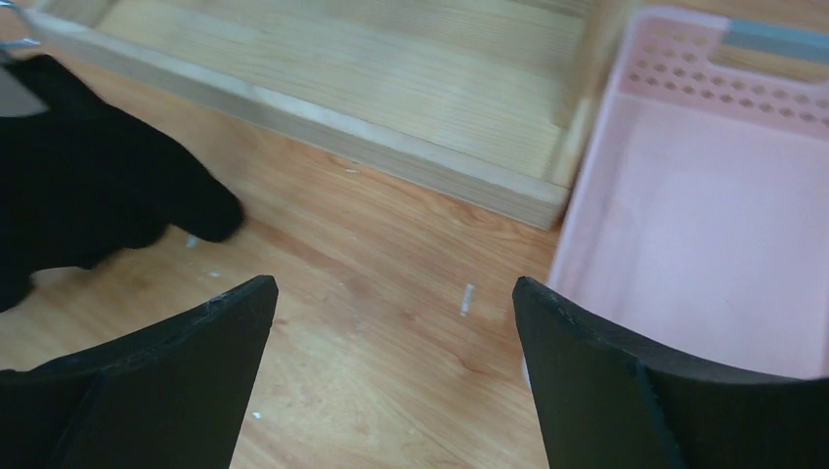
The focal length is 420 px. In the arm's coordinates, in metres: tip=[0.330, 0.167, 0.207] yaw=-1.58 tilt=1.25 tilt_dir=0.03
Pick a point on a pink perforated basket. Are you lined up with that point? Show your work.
Pink perforated basket: pixel (692, 259)
Going straight down, the gripper lands at: (430, 347)
Error right in the picture ≈ 0.204 m
Error up in the picture ≈ 0.064 m
Picture right, in the arm's axes = (cos(yaw), sin(yaw)) = (cos(-1.58), sin(-1.58)) = (-0.009, -1.000)
Picture up, in the arm's axes = (-sin(yaw), cos(yaw)) = (1.000, -0.009)
Move = error right · picture right + error up · picture up = 0.204 · (-0.009, -1.000) + 0.064 · (1.000, -0.009) = (0.062, -0.205) m
New position = tip + move = (0.330, 0.167) + (0.062, -0.205) = (0.392, -0.038) m
Distance to move = √(0.062² + (-0.205)²) = 0.214 m
Lined up (within 0.02 m)? 0.214 ≥ 0.02, so no
